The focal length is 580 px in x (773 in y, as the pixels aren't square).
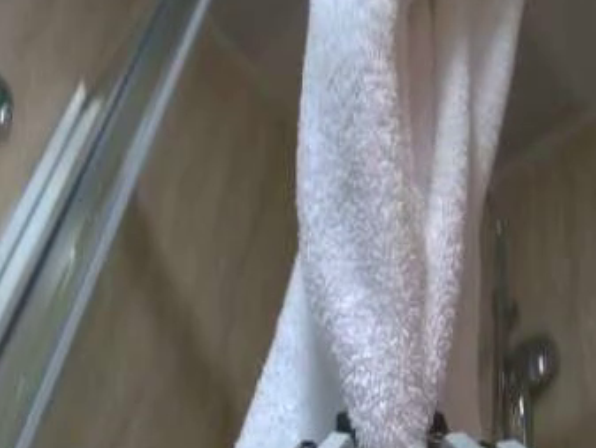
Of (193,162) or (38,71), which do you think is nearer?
(38,71)

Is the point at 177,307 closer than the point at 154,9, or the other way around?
the point at 154,9

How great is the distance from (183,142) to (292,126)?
0.986ft

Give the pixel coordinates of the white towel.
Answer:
[398, 160]

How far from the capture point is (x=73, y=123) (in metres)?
1.08

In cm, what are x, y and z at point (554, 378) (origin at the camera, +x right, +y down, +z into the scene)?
(49.9, 22.3, 107.0)

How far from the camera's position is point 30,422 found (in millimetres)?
498

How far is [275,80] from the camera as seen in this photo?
4.655ft

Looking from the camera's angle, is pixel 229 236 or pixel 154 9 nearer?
pixel 154 9

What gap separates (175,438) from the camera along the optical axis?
41.95 inches

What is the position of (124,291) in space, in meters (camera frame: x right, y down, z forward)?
(-0.303, 0.090, 1.074)

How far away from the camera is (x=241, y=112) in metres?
1.39

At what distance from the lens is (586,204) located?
1.20 metres

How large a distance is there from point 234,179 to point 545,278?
701 mm

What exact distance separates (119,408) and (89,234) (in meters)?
0.49

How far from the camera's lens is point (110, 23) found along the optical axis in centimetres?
122.4

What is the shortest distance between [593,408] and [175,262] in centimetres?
81.1

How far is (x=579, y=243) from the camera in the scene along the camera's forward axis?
46.09 inches
